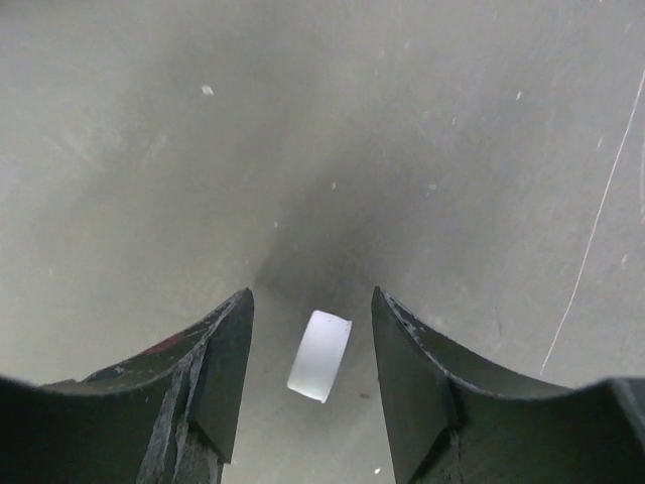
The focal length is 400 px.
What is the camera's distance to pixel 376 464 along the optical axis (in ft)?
0.53

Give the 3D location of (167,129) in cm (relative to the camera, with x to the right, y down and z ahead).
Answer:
(-6.2, -4.7, 15.9)

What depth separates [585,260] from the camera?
15.7cm

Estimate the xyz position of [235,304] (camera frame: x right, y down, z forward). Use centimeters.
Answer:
(-2.7, 1.8, 12.3)

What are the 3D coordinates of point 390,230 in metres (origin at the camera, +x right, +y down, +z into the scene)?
(0.027, -0.006, 0.158)

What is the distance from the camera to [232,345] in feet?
0.35

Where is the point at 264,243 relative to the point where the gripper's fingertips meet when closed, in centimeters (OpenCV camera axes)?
(-2.0, -2.1, 1.0)

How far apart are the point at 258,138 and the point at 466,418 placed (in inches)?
5.18

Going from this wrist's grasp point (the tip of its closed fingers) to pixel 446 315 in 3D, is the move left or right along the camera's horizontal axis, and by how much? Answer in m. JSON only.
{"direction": "right", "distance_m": 0.054}

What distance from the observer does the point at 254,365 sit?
0.528 ft

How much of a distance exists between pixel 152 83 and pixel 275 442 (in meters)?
0.15

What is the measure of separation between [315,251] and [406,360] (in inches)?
3.03

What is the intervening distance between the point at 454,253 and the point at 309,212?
2.36 inches

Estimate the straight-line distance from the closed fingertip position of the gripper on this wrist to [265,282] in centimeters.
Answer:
2.3

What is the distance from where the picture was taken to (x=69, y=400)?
0.135 ft

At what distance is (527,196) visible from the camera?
15.7 cm

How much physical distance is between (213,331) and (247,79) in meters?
0.10

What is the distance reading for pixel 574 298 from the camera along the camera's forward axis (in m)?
0.16

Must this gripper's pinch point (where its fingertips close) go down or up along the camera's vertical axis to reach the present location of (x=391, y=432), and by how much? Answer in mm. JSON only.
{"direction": "down", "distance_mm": 30}

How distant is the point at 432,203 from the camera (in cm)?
15.7

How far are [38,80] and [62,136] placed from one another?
0.081ft

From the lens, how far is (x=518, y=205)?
0.514ft
